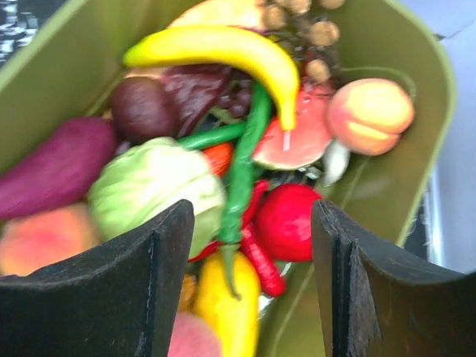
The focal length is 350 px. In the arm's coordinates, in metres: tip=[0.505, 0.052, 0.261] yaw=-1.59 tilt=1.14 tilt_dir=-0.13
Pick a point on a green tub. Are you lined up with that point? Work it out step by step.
Green tub: at (48, 88)
Where the gripper would land if lowered straight down: (212, 229)
Gap right in the picture: about -0.119 m
Gap up in the picture: about 0.091 m
Picture right, in the arm's axes = (cos(yaw), sin(yaw)) = (cos(-1.59), sin(-1.59)) = (-0.019, -1.000)
Picture up, in the arm's axes = (-sin(yaw), cos(yaw)) = (1.000, -0.019)
Move = gap right * picture right + gap up * picture up = -0.119 * (-0.019, -1.000) + 0.091 * (1.000, -0.019) = (0.093, 0.117) m
Goal = tip + move = (0.505, 0.052) + (0.093, 0.117) = (0.598, 0.169) m
Length of the move = sqrt(0.093^2 + 0.117^2) = 0.149 m
Lined up (within 0.02 m)? 0.149 >= 0.02, so no
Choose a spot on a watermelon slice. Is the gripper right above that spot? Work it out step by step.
Watermelon slice: at (309, 135)
Where the gripper would land if lowered straight down: (212, 229)
Gap right in the picture: about 0.094 m
Gap up in the picture: about 0.094 m
Picture right, in the arm's axes = (cos(yaw), sin(yaw)) = (cos(-1.59), sin(-1.59)) = (-0.019, -1.000)
Picture up, in the arm's axes = (-sin(yaw), cos(yaw)) = (1.000, -0.019)
Move = gap right * picture right + gap up * picture up = 0.094 * (-0.019, -1.000) + 0.094 * (1.000, -0.019) = (0.092, -0.096) m
Goal = tip + move = (0.505, 0.052) + (0.092, -0.096) = (0.597, -0.044) m
Length of the move = sqrt(0.092^2 + (-0.096)^2) = 0.133 m
Lined up (within 0.02 m)? 0.133 >= 0.02, so no
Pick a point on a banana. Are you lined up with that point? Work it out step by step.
Banana: at (197, 44)
Where the gripper would land if lowered straight down: (212, 229)
Gap right in the picture: about -0.019 m
Gap up in the picture: about 0.157 m
Picture right, in the arm's axes = (cos(yaw), sin(yaw)) = (cos(-1.59), sin(-1.59)) = (-0.019, -1.000)
Picture up, in the arm's axes = (-sin(yaw), cos(yaw)) = (1.000, -0.019)
Move = gap right * picture right + gap up * picture up = -0.019 * (-0.019, -1.000) + 0.157 * (1.000, -0.019) = (0.157, 0.016) m
Goal = tip + move = (0.505, 0.052) + (0.157, 0.016) = (0.662, 0.068) m
Length of the move = sqrt(0.157^2 + 0.016^2) = 0.158 m
Lined up (within 0.02 m)? 0.158 >= 0.02, so no
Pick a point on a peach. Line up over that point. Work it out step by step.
Peach: at (369, 113)
Where the gripper would land if lowered straight down: (212, 229)
Gap right in the picture: about 0.127 m
Gap up in the picture: about 0.098 m
Picture right, in the arm's axes = (cos(yaw), sin(yaw)) = (cos(-1.59), sin(-1.59)) = (-0.019, -1.000)
Picture up, in the arm's axes = (-sin(yaw), cos(yaw)) = (1.000, -0.019)
Move = gap right * picture right + gap up * picture up = 0.127 * (-0.019, -1.000) + 0.098 * (1.000, -0.019) = (0.096, -0.129) m
Goal = tip + move = (0.505, 0.052) + (0.096, -0.129) = (0.601, -0.077) m
Length of the move = sqrt(0.096^2 + (-0.129)^2) = 0.161 m
Lined up before moving (within 0.02 m)? 0.161 >= 0.02, so no
